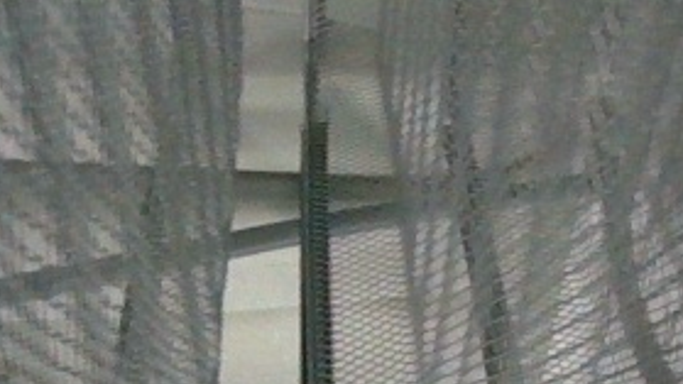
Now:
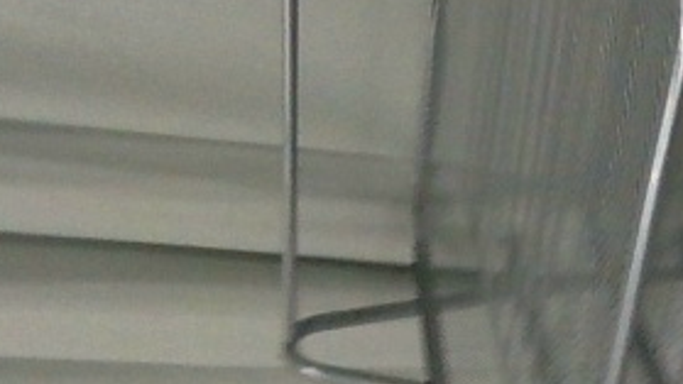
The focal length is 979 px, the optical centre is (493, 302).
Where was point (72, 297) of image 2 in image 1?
out of view
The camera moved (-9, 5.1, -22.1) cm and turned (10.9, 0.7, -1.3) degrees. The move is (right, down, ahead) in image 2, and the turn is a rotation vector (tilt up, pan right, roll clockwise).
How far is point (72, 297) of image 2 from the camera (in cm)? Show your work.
Match in image 1: out of view, so can't triangulate
Depth by eye ~ 58.9 cm
